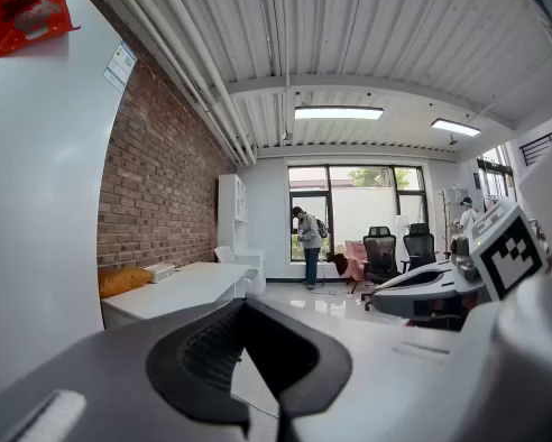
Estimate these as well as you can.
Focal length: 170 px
**Question:** Could you estimate how far the desk at (183, 285) is from the camera, in m?
**Answer:** Roughly 0.91 metres.

**Question:** Say how far the desk at (183, 285) is from the spot at pixel (116, 122). Measure in m.
**Answer:** Roughly 1.10 metres.

**Question:** the camera and the spot at pixel (265, 183) more than 2.1 metres apart?
**Answer:** Yes.

**Question:** Looking at this photo, what's the depth of the spot at pixel (109, 196), in m?
**Answer:** Roughly 0.67 metres.

